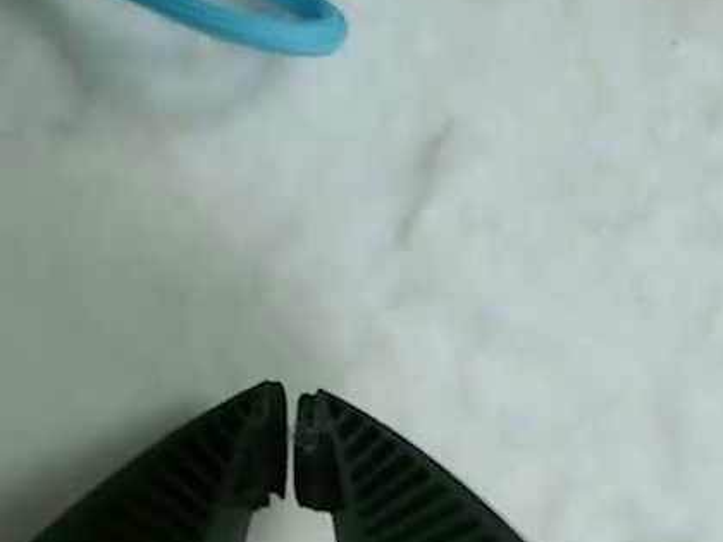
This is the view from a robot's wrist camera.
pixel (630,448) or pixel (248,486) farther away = Pixel (630,448)
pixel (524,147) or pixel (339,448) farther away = Pixel (524,147)
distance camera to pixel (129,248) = 15 cm
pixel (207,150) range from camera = 15 cm
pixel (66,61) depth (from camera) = 15 cm
